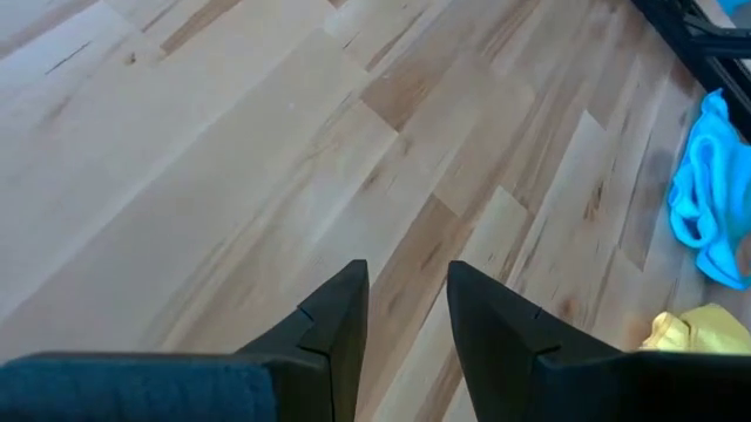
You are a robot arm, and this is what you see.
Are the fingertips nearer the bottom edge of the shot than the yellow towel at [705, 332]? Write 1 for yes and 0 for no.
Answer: 0
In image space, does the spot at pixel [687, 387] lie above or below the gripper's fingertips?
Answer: below
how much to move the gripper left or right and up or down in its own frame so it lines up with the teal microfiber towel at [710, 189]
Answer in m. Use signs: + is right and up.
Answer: (+0.332, -0.053)
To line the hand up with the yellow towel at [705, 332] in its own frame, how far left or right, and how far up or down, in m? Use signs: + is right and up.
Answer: (+0.271, -0.150)
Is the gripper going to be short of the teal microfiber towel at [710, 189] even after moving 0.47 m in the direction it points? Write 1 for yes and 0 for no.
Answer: 0
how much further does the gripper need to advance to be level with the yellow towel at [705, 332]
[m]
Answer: 0.174
